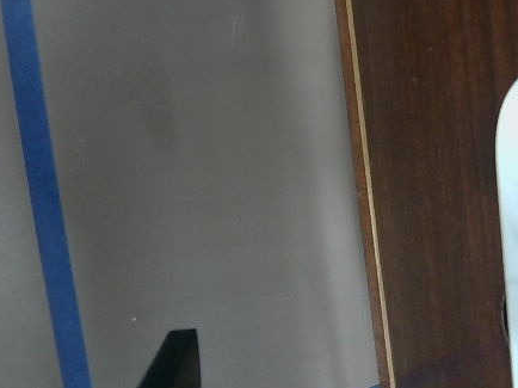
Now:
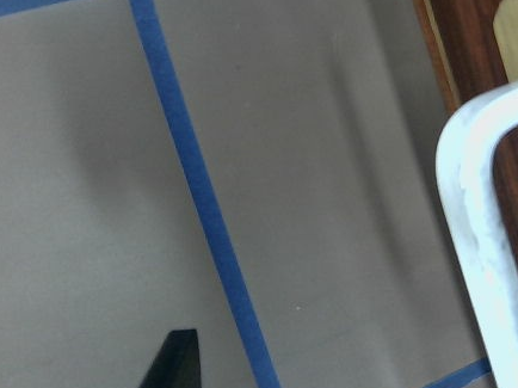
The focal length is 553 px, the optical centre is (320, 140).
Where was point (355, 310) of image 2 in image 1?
[202, 330]
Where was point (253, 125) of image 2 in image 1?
[119, 98]
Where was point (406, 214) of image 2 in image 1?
[281, 230]
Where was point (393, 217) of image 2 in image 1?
[265, 231]
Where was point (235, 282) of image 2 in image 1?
[62, 278]
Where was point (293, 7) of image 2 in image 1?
out of view
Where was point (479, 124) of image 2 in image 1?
moved
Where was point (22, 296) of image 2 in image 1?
out of view
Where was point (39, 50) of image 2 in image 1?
out of view
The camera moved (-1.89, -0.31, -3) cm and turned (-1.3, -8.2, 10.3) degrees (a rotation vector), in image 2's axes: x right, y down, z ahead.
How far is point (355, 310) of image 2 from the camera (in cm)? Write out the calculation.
Same point in image 1: (202, 330)
Lens distortion: small
Without the rotation = (202, 330) rotated by (1.3, 8.2, -10.3) degrees = (317, 324)
Parallax in x = 317 - 355 = -38 px
Pixels from centre = 317 - 320 = -3 px
Depth = (focal length * move right - pixels from centre * move ahead) / parallax = (553 * (-1.89) - (-3) * (-3)) / (-38) = (-1045.17 - 9) / (-38) = -1054.17 / (-38) = 27.7 cm
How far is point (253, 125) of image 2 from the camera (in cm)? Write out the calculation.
Same point in image 1: (119, 98)
Lens distortion: small
Without the rotation = (119, 98) rotated by (1.3, 8.2, -10.3) degrees = (199, 116)
Parallax in x = 199 - 253 = -54 px
Pixels from centre = 199 - 320 = -121 px
Depth = (focal length * move right - pixels from centre * move ahead) / parallax = (553 * (-1.89) - (-121) * (-3)) / (-54) = (-1045.17 - 363) / (-54) = -1408.17 / (-54) = 26.1 cm
